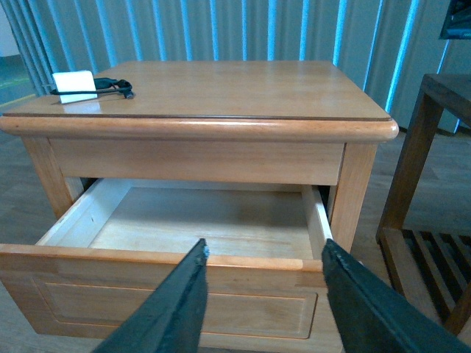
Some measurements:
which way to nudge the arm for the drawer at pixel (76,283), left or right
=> Left.
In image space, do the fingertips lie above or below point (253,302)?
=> Above.
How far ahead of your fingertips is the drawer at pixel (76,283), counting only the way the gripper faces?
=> 0.127 meters.
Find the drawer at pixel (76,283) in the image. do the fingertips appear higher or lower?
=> Higher.
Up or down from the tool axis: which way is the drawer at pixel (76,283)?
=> Down.
